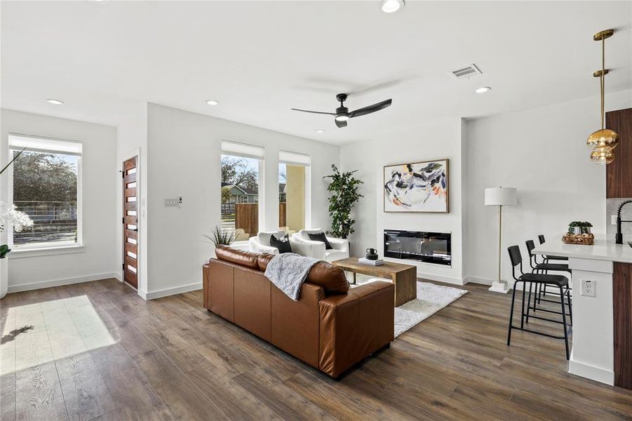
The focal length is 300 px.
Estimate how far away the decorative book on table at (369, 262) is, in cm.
433.6
